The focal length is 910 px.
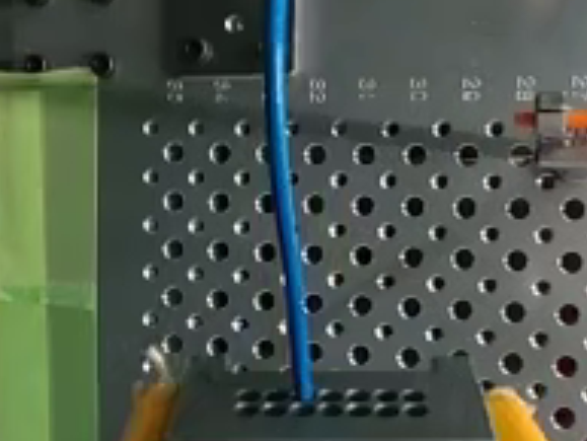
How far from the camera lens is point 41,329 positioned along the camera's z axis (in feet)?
1.309

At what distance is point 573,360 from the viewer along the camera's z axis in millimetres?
347

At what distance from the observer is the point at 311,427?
4.38 inches

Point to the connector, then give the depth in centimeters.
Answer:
(329, 424), 11.1 centimeters

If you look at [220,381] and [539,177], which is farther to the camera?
[539,177]

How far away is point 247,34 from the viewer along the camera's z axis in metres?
0.368

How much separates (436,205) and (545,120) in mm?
163

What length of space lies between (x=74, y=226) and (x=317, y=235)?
0.106m

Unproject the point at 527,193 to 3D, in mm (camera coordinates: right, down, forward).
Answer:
(89, -10, 347)

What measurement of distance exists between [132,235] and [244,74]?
0.083m

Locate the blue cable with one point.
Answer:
[281, 171]

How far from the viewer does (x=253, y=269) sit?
0.374 m

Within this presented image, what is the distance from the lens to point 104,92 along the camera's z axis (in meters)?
0.389

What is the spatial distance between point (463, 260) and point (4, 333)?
0.202m

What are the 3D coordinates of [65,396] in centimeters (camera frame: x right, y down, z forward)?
(-9.9, 7.7, 39.7)

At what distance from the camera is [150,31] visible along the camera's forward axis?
1.257 feet

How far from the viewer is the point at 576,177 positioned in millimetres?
342

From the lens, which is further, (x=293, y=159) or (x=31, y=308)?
(x=31, y=308)

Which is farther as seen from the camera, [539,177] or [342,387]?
[539,177]
